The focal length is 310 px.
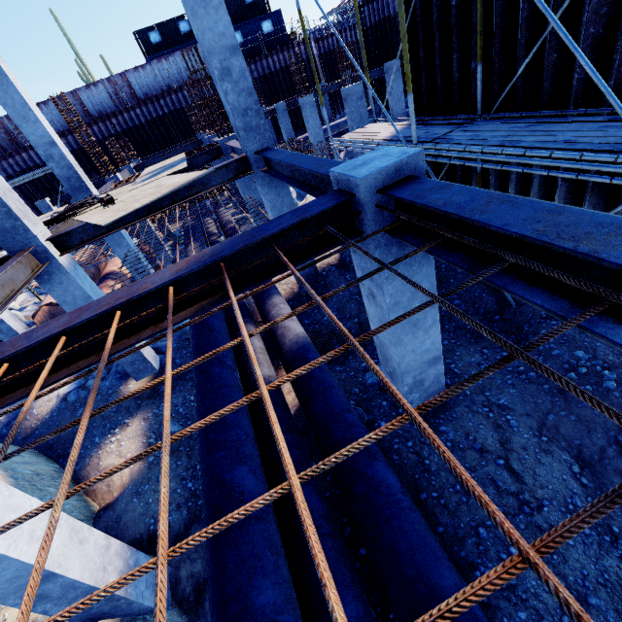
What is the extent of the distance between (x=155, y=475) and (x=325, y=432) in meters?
4.62

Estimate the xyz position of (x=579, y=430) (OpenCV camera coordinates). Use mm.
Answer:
(3215, 1424, 3721)

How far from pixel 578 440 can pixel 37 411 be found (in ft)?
38.8

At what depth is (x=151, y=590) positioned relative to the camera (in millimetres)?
4477

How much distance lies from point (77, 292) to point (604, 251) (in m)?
8.24

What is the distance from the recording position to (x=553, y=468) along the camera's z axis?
11.6 ft

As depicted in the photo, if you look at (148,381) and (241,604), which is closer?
(241,604)

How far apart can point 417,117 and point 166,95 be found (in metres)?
25.3

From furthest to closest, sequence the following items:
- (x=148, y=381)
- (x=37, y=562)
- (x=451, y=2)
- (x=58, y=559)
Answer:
(x=148, y=381), (x=451, y=2), (x=58, y=559), (x=37, y=562)

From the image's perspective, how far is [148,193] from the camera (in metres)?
6.55

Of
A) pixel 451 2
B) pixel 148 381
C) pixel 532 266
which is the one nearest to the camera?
pixel 532 266

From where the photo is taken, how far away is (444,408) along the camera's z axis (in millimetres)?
4504

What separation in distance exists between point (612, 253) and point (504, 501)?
3.34 metres

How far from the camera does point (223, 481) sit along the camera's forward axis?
318 centimetres

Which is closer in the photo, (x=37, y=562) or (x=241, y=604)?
(x=37, y=562)

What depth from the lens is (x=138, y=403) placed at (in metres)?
8.21

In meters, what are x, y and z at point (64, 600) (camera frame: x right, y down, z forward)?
(-2.87, 3.37, 3.62)

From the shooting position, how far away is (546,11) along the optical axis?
315 centimetres

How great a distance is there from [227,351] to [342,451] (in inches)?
172

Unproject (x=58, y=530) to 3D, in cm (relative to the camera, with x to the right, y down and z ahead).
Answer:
(-293, 255, 362)

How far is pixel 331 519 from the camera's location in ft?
11.2

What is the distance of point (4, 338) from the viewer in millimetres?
11109
